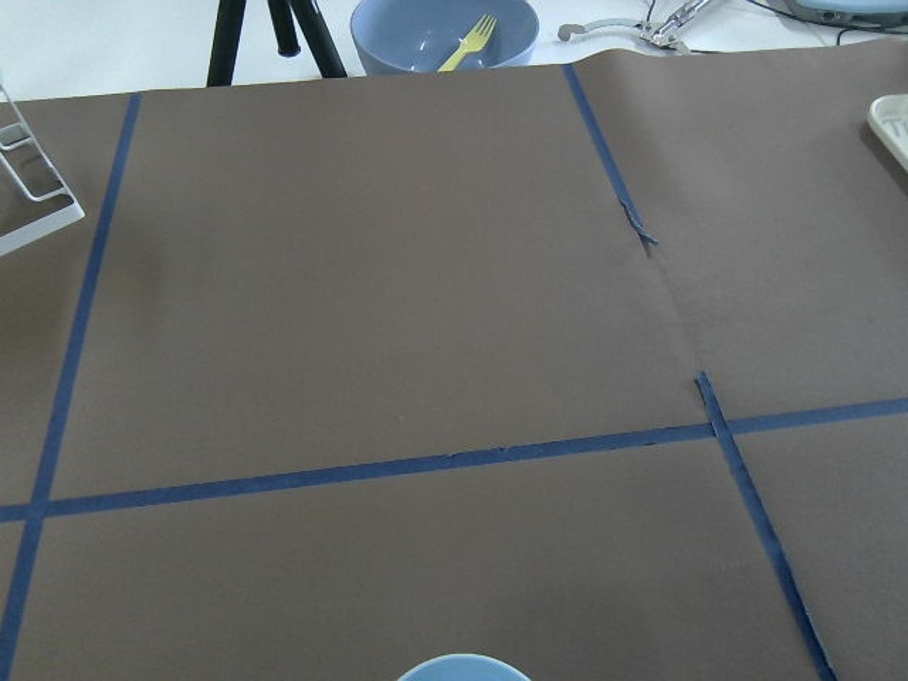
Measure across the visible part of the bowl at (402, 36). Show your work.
Physical span ≈ 18.9 cm
Edges: (353, 37), (536, 37)
Apparent span = 536 - 353 = 183 px
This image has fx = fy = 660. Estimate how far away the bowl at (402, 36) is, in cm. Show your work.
Depth = focal length × physical span / apparent span = 660 × 18.9 / 183 = 68.2 cm
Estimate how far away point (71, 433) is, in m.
0.398
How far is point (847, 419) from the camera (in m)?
0.409
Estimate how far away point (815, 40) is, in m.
0.854
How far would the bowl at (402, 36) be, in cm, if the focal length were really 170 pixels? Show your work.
Depth = focal length × physical span / apparent span = 170 × 18.9 / 183 = 17.6 cm
